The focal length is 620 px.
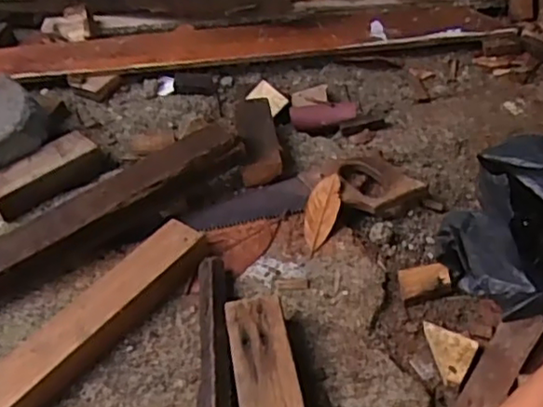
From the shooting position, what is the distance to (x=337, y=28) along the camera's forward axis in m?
1.033

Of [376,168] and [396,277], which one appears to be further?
[376,168]

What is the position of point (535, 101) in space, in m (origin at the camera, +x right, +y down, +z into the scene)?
(0.396, -0.153, 0.908)

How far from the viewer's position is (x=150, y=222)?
0.814 metres

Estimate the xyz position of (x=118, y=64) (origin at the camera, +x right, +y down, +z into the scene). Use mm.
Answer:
(-246, -225, 1019)

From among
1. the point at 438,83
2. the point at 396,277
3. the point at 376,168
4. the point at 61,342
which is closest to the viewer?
the point at 61,342

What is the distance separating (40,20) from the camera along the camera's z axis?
1156 mm

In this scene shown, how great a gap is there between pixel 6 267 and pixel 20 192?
0.502 ft

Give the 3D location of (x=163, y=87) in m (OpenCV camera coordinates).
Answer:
(-0.174, -0.189, 1.019)

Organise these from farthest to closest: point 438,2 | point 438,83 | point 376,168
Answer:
point 438,2, point 438,83, point 376,168

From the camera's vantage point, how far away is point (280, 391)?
0.589 m

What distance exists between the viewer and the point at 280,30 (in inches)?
40.45

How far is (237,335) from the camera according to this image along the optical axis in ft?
2.100

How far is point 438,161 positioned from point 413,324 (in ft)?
0.853

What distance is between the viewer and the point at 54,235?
74.6 centimetres

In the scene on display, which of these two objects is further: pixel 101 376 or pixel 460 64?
pixel 460 64

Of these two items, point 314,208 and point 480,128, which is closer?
point 314,208

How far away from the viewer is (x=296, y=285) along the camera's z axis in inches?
28.55

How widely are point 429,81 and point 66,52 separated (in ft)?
1.947

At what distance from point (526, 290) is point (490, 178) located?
15.1 cm

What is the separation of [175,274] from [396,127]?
0.383 metres

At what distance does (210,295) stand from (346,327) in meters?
0.154

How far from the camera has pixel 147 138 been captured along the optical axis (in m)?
0.928
